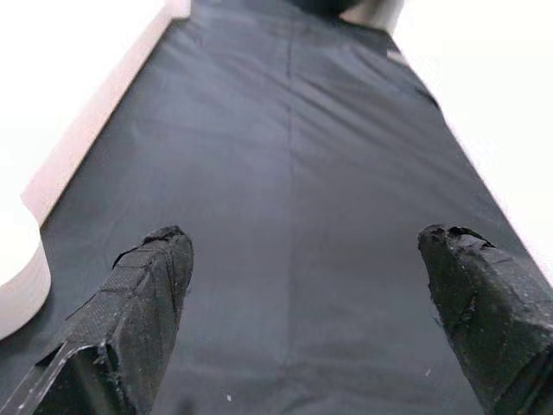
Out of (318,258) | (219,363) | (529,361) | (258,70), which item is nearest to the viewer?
(529,361)

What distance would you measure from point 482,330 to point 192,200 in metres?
0.268

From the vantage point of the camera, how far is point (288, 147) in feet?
1.390

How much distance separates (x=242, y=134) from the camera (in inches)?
16.42

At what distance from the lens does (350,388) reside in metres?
0.224

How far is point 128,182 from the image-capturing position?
11.92 inches

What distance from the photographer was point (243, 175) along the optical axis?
358 mm

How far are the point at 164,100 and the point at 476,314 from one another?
41.7 centimetres

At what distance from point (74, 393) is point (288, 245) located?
9.83 inches

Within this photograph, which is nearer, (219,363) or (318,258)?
(219,363)

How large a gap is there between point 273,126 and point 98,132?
0.206 metres

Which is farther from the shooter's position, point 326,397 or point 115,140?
point 115,140

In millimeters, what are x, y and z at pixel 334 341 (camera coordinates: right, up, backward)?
(40, -97, -245)

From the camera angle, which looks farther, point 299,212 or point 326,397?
point 299,212

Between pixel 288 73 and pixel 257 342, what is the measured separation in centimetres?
46.3

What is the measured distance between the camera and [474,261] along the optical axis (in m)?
0.079

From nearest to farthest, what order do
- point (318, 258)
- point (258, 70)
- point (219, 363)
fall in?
1. point (219, 363)
2. point (318, 258)
3. point (258, 70)

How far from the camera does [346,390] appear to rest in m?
0.223

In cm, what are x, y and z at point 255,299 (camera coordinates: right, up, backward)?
(-1.6, -7.1, -25.4)

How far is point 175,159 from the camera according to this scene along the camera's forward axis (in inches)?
13.63

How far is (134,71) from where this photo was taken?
428mm

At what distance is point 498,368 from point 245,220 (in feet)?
0.840

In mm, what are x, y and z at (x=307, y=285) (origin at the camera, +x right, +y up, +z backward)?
(23, -66, -275)
